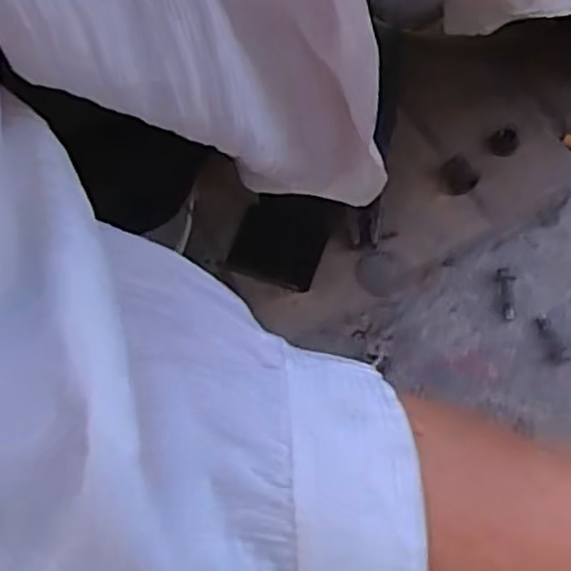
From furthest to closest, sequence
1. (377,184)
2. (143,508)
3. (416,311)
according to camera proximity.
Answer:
(416,311)
(377,184)
(143,508)

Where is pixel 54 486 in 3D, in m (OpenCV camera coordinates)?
(-0.053, 0.046, 0.170)

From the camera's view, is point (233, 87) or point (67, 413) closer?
point (67, 413)

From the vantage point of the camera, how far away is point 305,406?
7.41 inches

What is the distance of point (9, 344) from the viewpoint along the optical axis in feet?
0.58

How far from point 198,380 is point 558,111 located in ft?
1.69

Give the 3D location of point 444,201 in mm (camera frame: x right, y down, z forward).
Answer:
(126, -67, 575)

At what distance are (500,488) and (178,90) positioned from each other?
0.14 metres

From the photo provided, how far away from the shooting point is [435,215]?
57.1 cm

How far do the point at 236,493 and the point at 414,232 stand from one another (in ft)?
1.37

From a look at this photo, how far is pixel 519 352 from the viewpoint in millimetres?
511

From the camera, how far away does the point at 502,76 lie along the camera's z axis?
0.63 m

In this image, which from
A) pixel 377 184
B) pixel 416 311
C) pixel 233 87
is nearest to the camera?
pixel 233 87

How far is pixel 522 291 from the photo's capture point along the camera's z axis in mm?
528

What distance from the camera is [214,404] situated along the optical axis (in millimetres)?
181

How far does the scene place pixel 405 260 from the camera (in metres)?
0.56

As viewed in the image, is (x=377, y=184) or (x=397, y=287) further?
(x=397, y=287)

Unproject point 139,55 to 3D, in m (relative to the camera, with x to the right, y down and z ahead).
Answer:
(-0.039, -0.062, 0.196)

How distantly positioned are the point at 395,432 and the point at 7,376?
9.6cm

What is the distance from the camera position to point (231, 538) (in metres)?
0.17

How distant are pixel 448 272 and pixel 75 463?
41.4 centimetres

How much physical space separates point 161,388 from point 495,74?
0.54 metres
